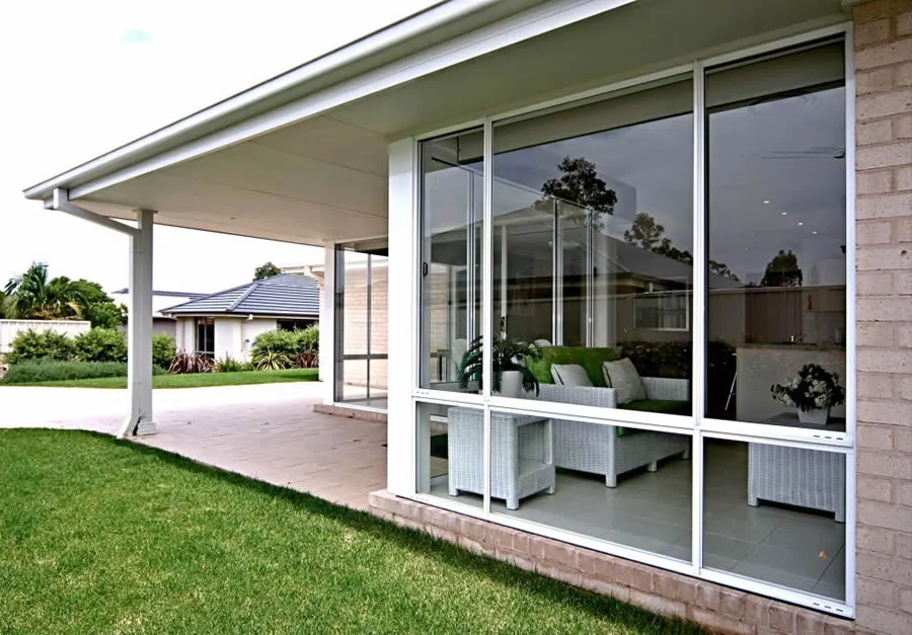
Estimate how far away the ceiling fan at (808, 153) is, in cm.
293.8
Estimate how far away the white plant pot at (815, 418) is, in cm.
281.1
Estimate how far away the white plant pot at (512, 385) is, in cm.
391.8
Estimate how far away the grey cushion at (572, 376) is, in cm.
379.3
